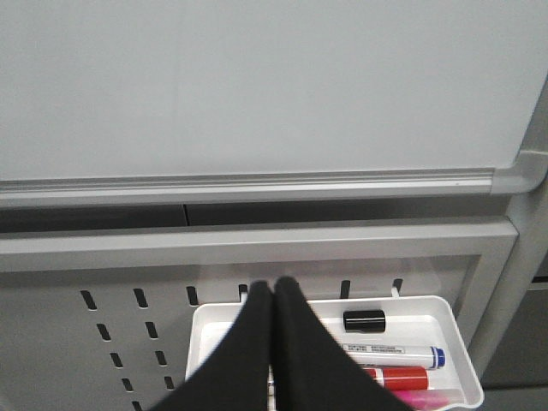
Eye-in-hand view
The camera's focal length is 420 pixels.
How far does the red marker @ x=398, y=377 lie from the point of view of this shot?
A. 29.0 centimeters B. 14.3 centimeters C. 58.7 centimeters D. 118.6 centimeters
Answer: A.
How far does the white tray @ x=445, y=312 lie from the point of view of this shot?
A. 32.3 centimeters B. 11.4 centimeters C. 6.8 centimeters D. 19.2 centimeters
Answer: A.
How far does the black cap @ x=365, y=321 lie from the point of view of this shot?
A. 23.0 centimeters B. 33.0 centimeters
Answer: B.
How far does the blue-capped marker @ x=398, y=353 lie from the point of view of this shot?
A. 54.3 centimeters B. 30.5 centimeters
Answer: B.
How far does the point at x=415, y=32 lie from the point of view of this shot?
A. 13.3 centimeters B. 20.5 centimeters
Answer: B.
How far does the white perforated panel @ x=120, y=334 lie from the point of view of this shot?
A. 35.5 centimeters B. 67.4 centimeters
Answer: A.
